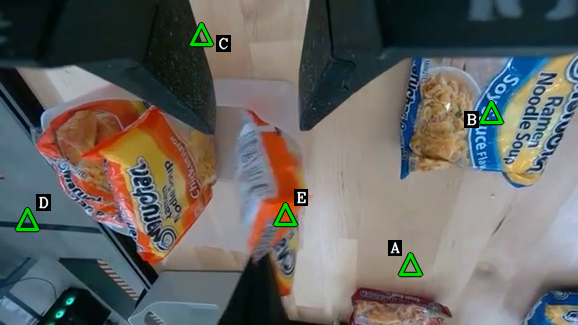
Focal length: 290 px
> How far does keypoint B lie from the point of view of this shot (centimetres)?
20.1 cm
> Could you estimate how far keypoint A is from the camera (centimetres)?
37.3 cm
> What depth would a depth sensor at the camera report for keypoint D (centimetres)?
205.6 cm
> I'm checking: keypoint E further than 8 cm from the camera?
Yes
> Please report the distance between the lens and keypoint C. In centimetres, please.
23.5 cm
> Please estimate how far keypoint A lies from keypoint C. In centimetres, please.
35.2 cm
